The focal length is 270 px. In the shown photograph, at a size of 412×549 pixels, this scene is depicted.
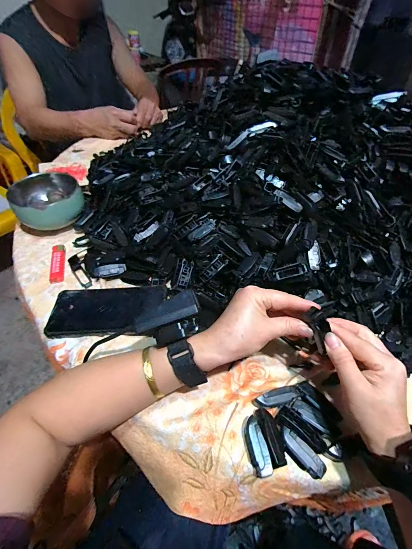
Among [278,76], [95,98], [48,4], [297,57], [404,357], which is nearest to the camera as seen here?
[404,357]

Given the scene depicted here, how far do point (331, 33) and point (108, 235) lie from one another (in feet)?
8.53

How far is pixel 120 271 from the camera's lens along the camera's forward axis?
0.44 meters

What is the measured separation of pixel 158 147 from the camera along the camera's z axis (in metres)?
0.52

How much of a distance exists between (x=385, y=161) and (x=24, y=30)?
1.06 meters

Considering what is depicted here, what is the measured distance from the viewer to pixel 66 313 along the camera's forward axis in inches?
15.44

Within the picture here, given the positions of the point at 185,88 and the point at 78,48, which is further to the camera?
the point at 185,88

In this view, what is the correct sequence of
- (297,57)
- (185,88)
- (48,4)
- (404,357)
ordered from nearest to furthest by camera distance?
(404,357) → (48,4) → (185,88) → (297,57)

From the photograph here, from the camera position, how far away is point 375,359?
0.26m

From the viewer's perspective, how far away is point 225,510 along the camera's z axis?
0.30 meters

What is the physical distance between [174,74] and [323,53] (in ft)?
4.72

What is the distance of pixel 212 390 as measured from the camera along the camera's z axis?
336 mm

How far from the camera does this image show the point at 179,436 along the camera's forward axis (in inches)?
11.78

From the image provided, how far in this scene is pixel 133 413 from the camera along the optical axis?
0.30 metres

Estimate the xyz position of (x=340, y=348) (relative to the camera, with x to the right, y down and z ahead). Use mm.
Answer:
(136, 75, 273)

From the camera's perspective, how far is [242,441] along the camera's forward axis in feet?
0.98

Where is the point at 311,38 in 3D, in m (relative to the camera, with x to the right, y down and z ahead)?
(0.799, -1.790, 2.056)

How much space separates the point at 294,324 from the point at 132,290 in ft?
0.80

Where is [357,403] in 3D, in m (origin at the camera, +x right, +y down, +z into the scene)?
(0.137, 0.117, 0.244)

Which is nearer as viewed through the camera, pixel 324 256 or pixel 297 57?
pixel 324 256

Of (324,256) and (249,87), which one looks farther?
(249,87)

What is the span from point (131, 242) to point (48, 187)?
0.22 metres

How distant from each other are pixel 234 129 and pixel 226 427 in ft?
1.46
